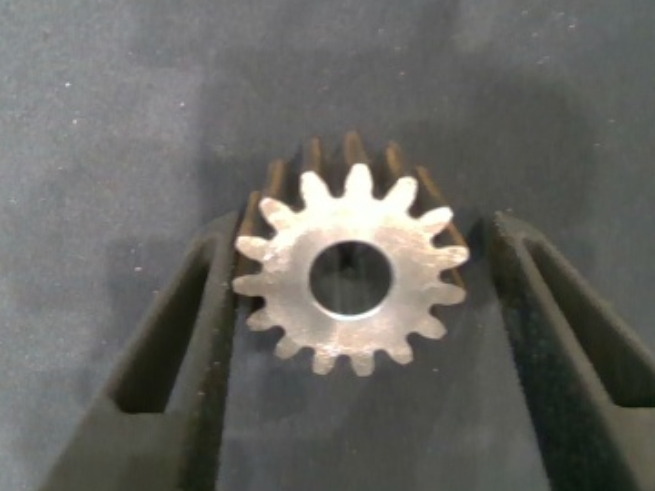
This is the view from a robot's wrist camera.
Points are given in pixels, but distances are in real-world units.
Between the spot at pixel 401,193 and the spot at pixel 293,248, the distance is 21 mm.
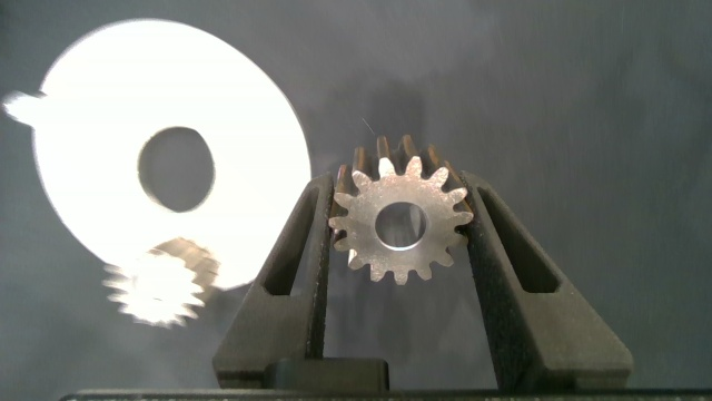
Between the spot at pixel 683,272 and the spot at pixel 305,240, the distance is 212 mm.
